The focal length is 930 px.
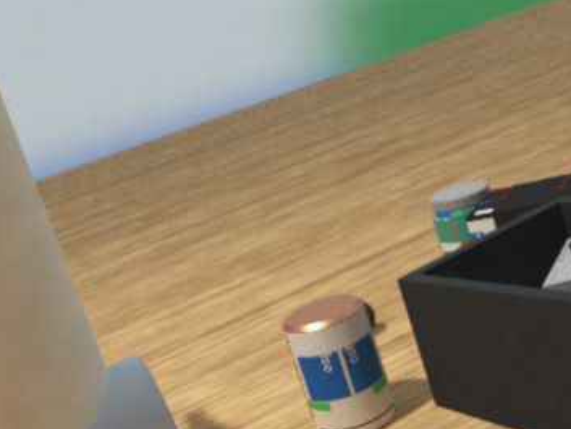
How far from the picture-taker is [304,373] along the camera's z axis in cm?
78.6

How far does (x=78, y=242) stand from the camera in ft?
7.872

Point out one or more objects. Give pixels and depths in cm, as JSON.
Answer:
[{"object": "can", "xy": [340, 368], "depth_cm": 77.1}]

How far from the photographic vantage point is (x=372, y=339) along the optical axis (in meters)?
0.793

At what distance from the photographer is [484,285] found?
2.273 feet

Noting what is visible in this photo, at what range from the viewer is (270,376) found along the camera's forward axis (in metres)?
1.004

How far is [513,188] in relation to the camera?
41.26 inches

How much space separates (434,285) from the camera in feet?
2.415
